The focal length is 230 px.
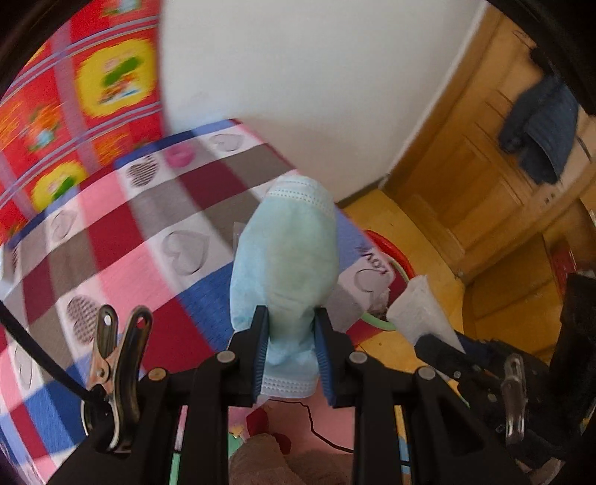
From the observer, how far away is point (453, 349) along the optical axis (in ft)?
0.355

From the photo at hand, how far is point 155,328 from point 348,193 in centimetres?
126.0

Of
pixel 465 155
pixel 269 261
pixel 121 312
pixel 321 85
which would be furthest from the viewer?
pixel 465 155

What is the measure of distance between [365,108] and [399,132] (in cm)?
53.5

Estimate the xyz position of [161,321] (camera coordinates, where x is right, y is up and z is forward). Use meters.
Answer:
(-0.122, -0.063, 0.189)

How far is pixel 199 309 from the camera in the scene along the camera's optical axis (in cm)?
20.3

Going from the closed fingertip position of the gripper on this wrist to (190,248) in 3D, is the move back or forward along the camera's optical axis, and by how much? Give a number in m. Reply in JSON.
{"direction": "forward", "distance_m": 0.101}

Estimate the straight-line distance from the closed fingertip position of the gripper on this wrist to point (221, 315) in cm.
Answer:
10.0

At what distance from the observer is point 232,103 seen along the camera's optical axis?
14.04 inches

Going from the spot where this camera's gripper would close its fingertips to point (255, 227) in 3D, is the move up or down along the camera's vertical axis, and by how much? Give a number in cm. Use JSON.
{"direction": "up", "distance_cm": 4.9}

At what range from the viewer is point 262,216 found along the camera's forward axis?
120 mm

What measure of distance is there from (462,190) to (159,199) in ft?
5.009

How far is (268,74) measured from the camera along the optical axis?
0.339 m

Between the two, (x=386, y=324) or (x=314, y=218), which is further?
(x=386, y=324)

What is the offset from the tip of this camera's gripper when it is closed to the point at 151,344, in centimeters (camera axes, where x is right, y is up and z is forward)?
(-13.0, -4.9, 4.6)

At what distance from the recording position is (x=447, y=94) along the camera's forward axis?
2.655 ft

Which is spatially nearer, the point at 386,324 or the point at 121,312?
the point at 121,312

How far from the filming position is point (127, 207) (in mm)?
238

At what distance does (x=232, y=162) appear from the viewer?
0.309 metres

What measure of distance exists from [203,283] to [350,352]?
0.173 m

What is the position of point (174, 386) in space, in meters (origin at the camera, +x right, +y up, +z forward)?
(-0.042, -0.049, 0.067)

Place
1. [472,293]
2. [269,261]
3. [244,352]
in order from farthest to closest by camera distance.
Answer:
[472,293], [269,261], [244,352]

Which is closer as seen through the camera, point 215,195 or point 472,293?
point 215,195

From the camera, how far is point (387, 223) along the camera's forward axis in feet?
4.748

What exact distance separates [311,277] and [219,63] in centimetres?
37.8

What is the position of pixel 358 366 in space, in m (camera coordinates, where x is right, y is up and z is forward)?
(0.025, -0.040, 0.072)

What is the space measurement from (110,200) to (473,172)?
1.569 meters
